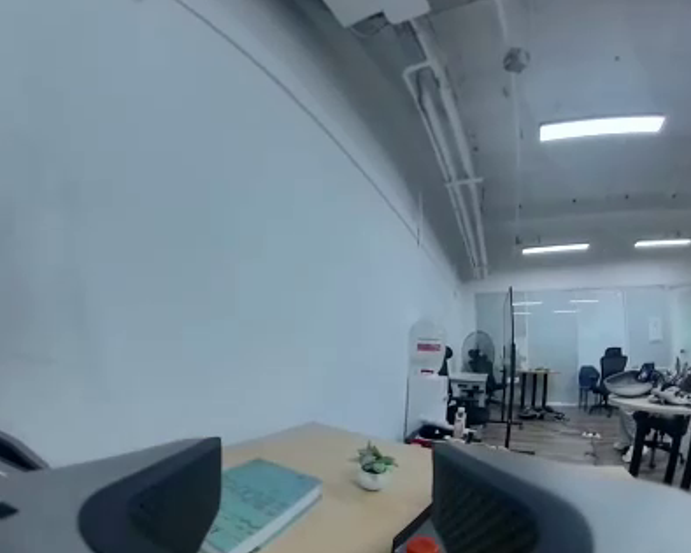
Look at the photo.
Along the camera's viewing axis, the surface at <244, 425> is 71.0 cm out.
As far as I can tell, the surface at <178, 206> is 64.7 cm from the camera.
Of the surface at <363, 178> and the surface at <313, 337>, the one in front from the camera's view is the surface at <313, 337>.
The photo places the surface at <235, 392> at a depth of 71.0 cm.
The surface at <176, 274> lies at roughly 61.8 cm from the camera.
The estimated depth of the surface at <365, 222> from the camera is 170.3 cm.
